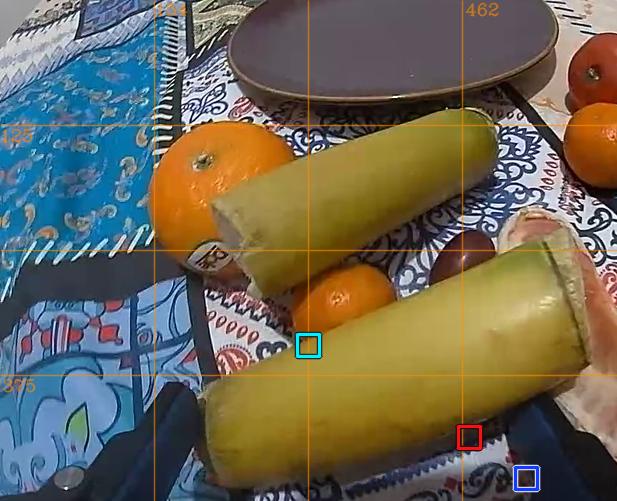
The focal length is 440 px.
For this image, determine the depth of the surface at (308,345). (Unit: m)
approximately 0.111 meters
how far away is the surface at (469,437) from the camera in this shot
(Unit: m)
approximately 0.112 meters
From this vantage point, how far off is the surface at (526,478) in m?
approximately 0.100 meters
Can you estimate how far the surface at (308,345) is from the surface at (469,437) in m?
approximately 0.054 meters
